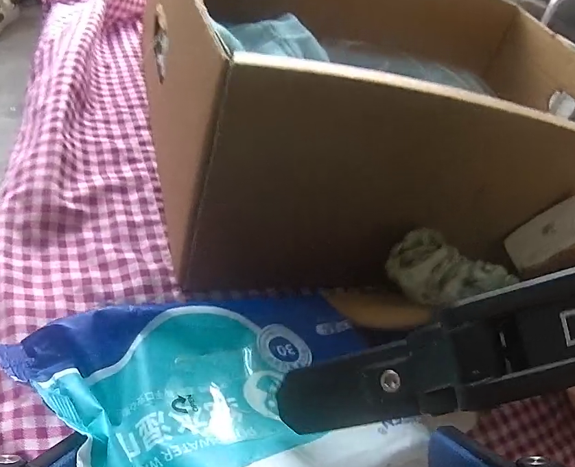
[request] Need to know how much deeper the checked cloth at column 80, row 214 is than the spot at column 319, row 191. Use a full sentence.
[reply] Seen from the camera, the checked cloth at column 80, row 214 lies further off than the spot at column 319, row 191 by about 38 mm.
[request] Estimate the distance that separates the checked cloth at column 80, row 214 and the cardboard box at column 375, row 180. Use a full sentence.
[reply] Between the checked cloth at column 80, row 214 and the cardboard box at column 375, row 180, the distance is 143 mm.
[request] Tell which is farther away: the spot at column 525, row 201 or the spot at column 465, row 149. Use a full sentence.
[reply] Of the pair the spot at column 525, row 201 and the spot at column 465, row 149, the one farther out is the spot at column 525, row 201.
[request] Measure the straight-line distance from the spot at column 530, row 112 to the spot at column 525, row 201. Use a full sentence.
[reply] The actual distance between the spot at column 530, row 112 and the spot at column 525, row 201 is close to 54 mm.
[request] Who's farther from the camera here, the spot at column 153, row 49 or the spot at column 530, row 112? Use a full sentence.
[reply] Comparing the spot at column 530, row 112 and the spot at column 153, row 49, the more distant object is the spot at column 153, row 49.
